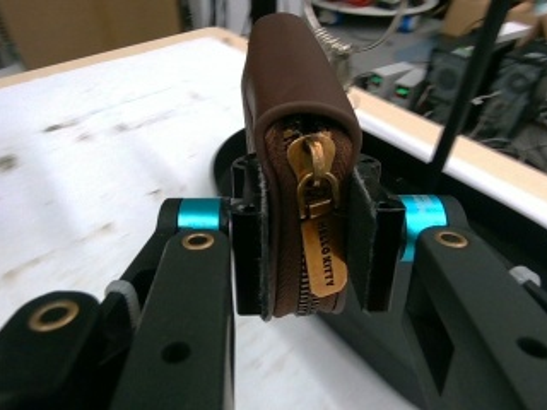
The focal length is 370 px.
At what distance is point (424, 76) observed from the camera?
1472 millimetres

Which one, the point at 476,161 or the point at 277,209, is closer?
the point at 277,209

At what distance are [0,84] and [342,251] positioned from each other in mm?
557

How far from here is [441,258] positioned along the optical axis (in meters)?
0.069

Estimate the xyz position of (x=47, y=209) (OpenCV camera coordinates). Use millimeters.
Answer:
(-184, 4, 300)

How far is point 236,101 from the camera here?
0.438 meters

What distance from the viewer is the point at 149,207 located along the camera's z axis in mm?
302

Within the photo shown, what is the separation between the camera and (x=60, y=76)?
0.487 m

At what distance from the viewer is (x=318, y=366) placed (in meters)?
0.208

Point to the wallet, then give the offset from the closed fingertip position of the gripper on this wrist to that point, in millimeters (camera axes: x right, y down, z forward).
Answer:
[296, 94], offset (-3, -35, -17)

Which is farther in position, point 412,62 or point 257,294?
point 412,62

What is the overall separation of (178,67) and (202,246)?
0.492 m

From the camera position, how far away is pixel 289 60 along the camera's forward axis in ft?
0.368

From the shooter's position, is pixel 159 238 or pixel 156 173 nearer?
pixel 159 238

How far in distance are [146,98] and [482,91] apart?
1455 mm

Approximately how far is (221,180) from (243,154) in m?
0.043

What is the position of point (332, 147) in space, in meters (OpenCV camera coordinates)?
(0.015, -0.015, 0.097)

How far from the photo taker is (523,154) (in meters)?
1.433
